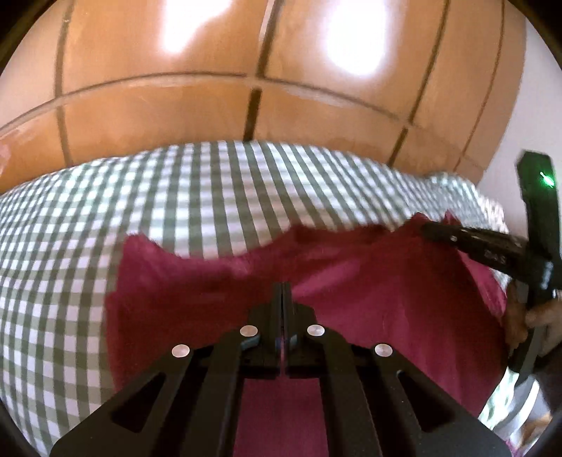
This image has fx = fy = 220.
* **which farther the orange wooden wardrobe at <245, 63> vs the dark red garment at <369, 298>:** the orange wooden wardrobe
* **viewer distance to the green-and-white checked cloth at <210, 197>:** 23.7 cm
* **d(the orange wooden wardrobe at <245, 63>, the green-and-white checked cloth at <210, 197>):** 23.7 cm
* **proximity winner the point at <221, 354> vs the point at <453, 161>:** the point at <221, 354>
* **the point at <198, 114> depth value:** 30.9 cm
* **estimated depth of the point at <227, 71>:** 26.7 cm
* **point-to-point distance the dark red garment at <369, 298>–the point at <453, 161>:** 75.1 cm
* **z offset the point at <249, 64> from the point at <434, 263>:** 9.2 cm
